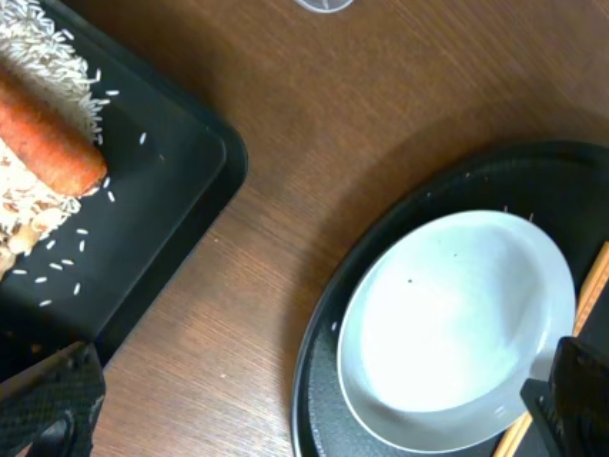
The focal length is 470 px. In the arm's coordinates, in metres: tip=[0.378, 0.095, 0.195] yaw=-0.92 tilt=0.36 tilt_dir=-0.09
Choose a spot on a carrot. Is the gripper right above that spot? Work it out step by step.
Carrot: pixel (54, 150)
Where the gripper would land: (248, 194)
Gap right in the image ≈ -0.096 m
Gap up in the image ≈ 0.031 m
Image right, in the arm's axes = (cos(yaw), sin(yaw)) = (cos(-0.92), sin(-0.92)) = (0.606, -0.796)
Image up, in the arm's axes = (-sin(yaw), cos(yaw)) = (0.796, 0.606)
Move = gap right × image right + gap up × image up = -0.096 × (0.606, -0.796) + 0.031 × (0.796, 0.606) = (-0.034, 0.095) m
Goal = tip + move = (0.378, 0.095) + (-0.034, 0.095) = (0.344, 0.190) m
Distance to move = √((-0.034)² + 0.095²) = 0.101 m
Lined up (within 0.02 m)? 0.101 ≥ 0.02, so no
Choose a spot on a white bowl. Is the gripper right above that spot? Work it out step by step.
White bowl: pixel (458, 320)
Where the gripper would land: (248, 194)
Gap right in the image ≈ 0.152 m
Gap up in the image ≈ -0.101 m
Image right, in the arm's axes = (cos(yaw), sin(yaw)) = (cos(-0.92), sin(-0.92)) = (0.606, -0.796)
Image up, in the arm's axes = (-sin(yaw), cos(yaw)) = (0.796, 0.606)
Move = gap right × image right + gap up × image up = 0.152 × (0.606, -0.796) + (-0.101) × (0.796, 0.606) = (0.012, -0.182) m
Goal = tip + move = (0.378, 0.095) + (0.012, -0.182) = (0.390, -0.087) m
Distance to move = √(0.012² + (-0.182)²) = 0.182 m
Lined up (within 0.02 m)? 0.182 ≥ 0.02, so no
